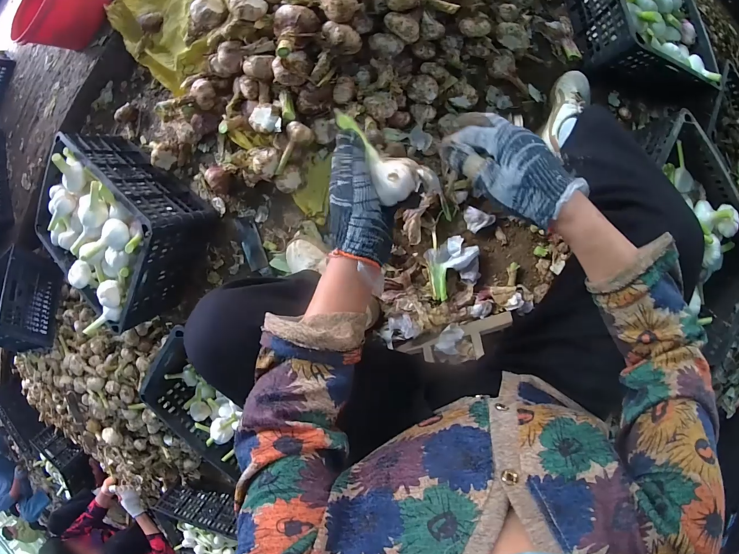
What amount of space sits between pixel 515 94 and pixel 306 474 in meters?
0.747

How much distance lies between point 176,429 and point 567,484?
77.6 cm

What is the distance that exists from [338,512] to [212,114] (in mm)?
729

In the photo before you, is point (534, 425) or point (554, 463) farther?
point (534, 425)

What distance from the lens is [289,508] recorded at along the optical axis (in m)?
0.212

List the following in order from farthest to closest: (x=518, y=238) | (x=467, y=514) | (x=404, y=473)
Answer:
(x=518, y=238) → (x=404, y=473) → (x=467, y=514)

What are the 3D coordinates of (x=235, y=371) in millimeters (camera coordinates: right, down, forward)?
(-146, 106, 347)

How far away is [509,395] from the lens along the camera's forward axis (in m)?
0.352

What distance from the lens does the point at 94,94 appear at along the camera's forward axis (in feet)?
2.203

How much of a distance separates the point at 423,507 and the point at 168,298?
78.4 cm

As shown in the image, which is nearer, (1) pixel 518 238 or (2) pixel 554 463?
(2) pixel 554 463

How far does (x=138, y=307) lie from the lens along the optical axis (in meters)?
0.628

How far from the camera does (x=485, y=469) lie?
223mm

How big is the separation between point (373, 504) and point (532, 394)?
0.241 metres

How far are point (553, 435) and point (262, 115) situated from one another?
639 mm

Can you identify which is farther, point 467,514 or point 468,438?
point 468,438

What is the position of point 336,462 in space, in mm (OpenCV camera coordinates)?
(-29, 193, 317)

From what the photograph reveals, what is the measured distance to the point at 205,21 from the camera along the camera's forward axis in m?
0.450

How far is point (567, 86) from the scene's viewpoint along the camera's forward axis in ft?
1.720

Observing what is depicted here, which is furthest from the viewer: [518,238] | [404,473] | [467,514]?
[518,238]

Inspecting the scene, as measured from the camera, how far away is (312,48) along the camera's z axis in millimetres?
515

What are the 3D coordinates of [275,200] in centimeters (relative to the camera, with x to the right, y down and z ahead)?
(-20.2, -16.8, 71.3)

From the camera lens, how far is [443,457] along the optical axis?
0.791 ft
